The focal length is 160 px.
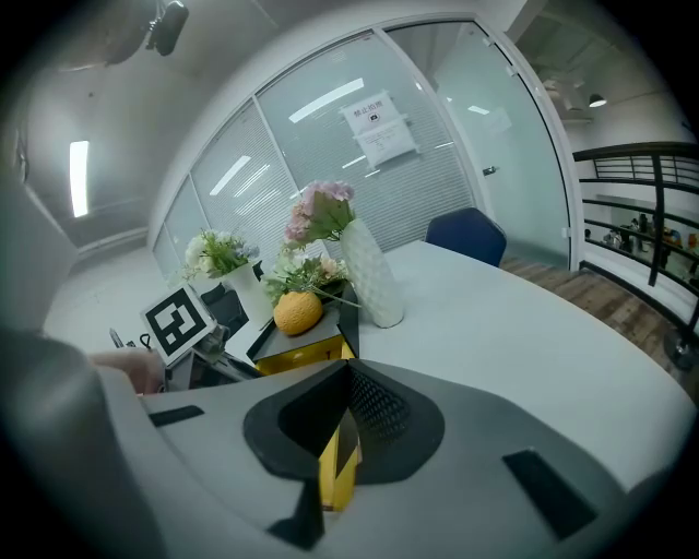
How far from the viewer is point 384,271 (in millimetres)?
276

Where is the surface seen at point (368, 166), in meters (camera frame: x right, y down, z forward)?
(0.124, -0.722, 0.937)

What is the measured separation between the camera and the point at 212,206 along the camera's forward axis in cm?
133.1

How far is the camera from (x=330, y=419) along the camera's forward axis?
3.21 inches

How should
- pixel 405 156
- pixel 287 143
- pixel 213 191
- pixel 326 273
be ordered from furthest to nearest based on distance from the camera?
1. pixel 213 191
2. pixel 287 143
3. pixel 405 156
4. pixel 326 273

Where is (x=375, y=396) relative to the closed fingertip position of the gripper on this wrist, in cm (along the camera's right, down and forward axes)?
(2.0, 0.7, -3.3)

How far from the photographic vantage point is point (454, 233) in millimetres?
758

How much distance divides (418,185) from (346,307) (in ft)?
3.237

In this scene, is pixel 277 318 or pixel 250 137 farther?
pixel 250 137

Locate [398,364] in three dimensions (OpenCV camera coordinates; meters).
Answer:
(0.071, 0.125, 0.221)

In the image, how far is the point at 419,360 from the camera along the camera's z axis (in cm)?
20.7

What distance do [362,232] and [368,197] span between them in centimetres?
88.5

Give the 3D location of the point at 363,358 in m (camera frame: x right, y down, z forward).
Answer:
(0.023, 0.135, 0.263)

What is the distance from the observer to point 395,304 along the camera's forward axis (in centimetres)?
29.0

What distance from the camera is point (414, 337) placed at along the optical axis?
25.3 cm

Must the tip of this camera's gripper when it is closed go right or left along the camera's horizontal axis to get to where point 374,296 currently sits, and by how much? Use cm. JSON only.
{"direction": "right", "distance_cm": 4.9}

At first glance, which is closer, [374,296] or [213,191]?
[374,296]

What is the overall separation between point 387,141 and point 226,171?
140.9 centimetres

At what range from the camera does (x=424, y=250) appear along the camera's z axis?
62.0cm

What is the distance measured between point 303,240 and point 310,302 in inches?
4.61

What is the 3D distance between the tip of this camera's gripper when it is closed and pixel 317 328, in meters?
0.197

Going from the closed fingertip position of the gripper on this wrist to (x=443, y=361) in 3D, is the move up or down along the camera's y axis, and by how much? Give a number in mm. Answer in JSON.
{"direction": "down", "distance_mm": 56}

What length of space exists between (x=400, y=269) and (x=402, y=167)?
2.502 feet

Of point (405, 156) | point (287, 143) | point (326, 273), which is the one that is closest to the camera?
point (326, 273)

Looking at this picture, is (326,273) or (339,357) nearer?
(339,357)

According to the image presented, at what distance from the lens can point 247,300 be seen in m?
0.387

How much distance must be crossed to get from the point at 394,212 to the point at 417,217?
0.502 feet
